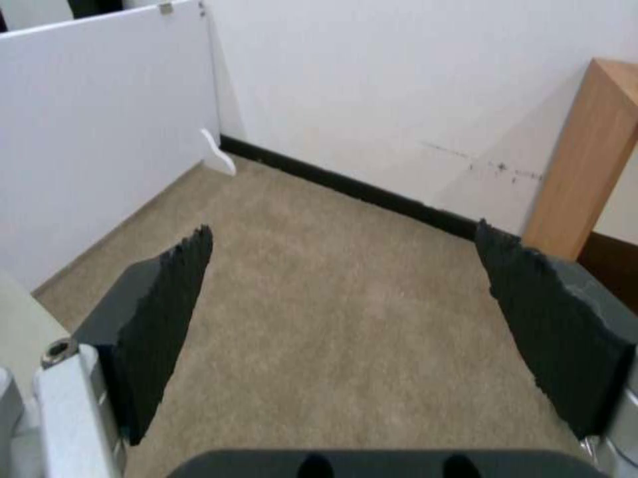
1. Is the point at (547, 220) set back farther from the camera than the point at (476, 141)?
No
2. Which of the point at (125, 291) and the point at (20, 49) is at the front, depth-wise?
The point at (125, 291)
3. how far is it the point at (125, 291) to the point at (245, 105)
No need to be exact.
Around 1191mm
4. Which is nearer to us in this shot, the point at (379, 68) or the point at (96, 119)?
The point at (96, 119)
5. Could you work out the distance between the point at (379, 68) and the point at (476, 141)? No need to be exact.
Around 317mm
